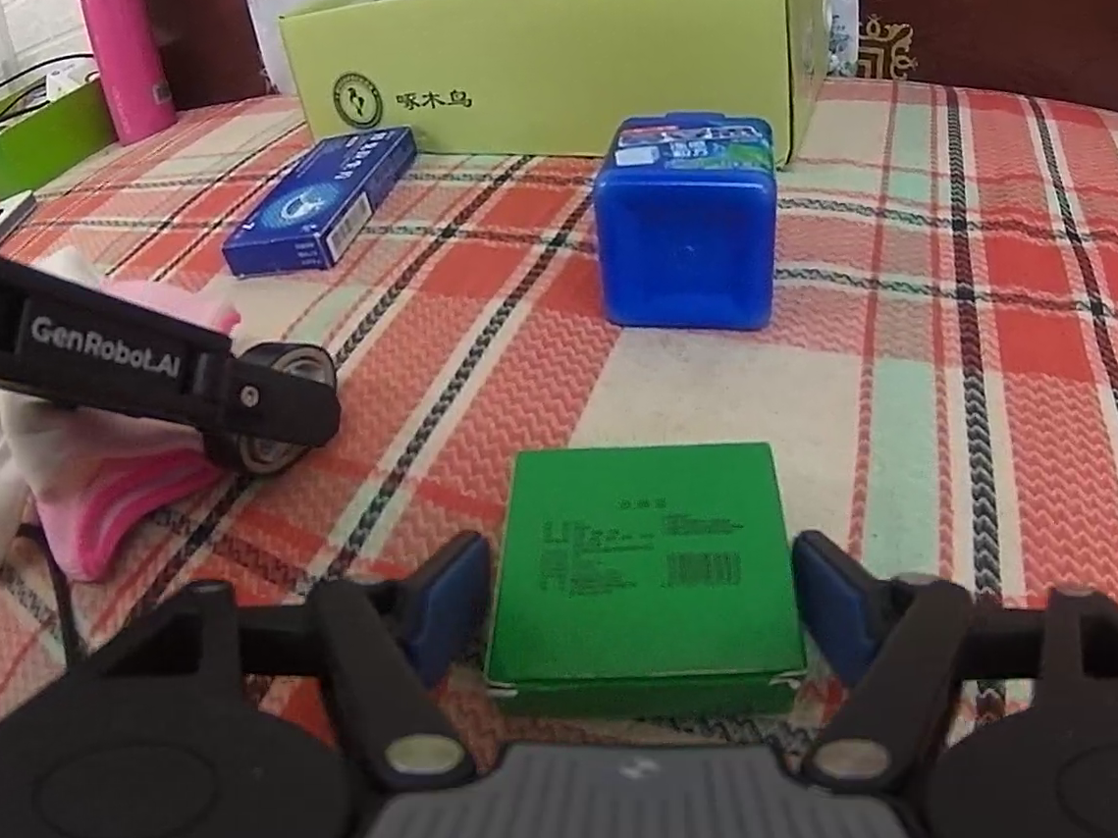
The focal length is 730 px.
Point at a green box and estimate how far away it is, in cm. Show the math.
Location: (643, 593)
Edge pixels: (498, 584), (791, 578)
Apparent span = sqrt((791 - 498)^2 + (584 - 578)^2) = 293 px
Real span ≈ 5.3 cm
Distance from the camera = focal length * real span / apparent span = 730 * 5.3 / 293 = 13.2 cm
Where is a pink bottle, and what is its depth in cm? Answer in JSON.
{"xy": [135, 88], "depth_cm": 52.5}
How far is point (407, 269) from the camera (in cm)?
27.8
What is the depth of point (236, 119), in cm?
50.3
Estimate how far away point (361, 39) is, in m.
0.330
